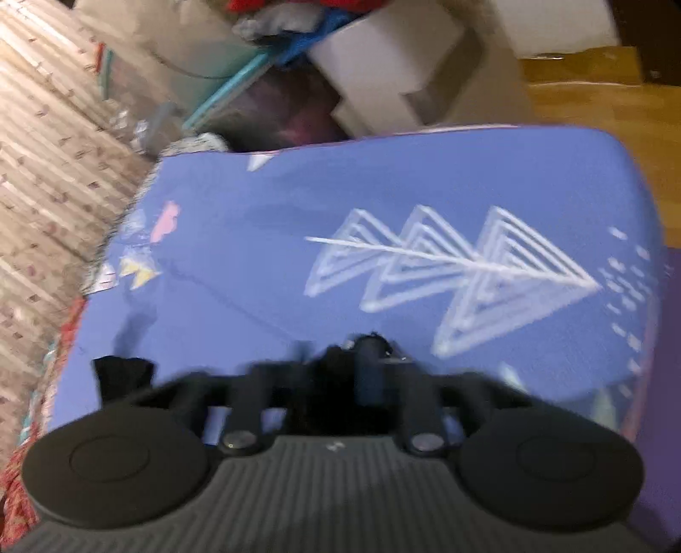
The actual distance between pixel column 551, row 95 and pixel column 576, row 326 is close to 52.4 in.
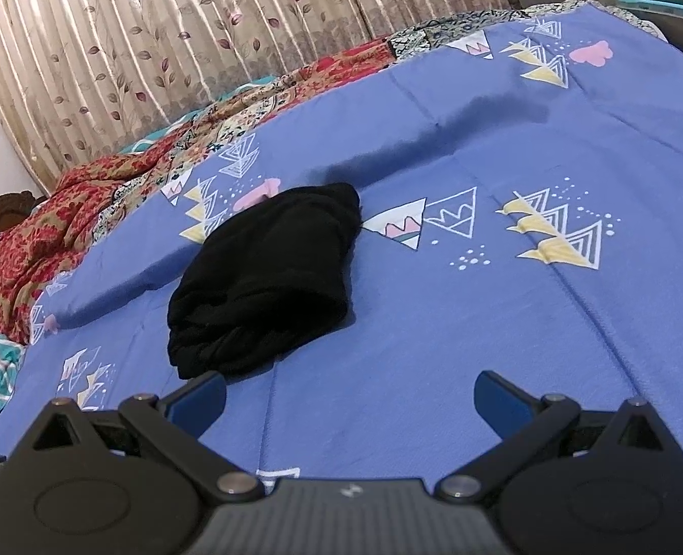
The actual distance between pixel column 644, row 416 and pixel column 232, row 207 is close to 20.8 in.
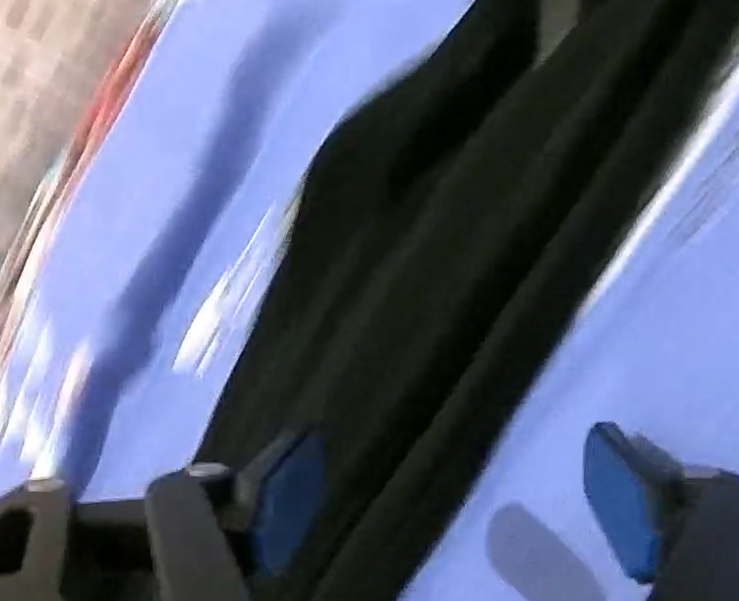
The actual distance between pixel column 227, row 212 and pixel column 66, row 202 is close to 18.8 in.
